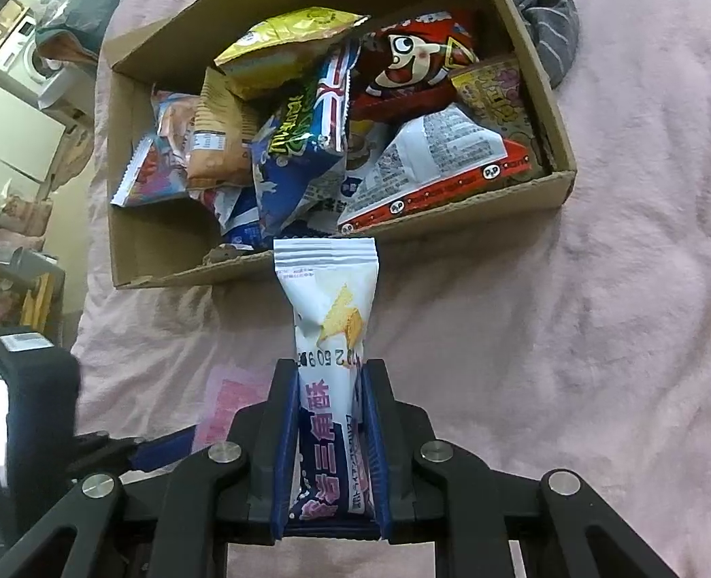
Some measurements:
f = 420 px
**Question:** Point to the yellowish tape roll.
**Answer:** no yellowish tape roll in view

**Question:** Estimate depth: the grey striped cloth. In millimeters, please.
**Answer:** 219 millimeters

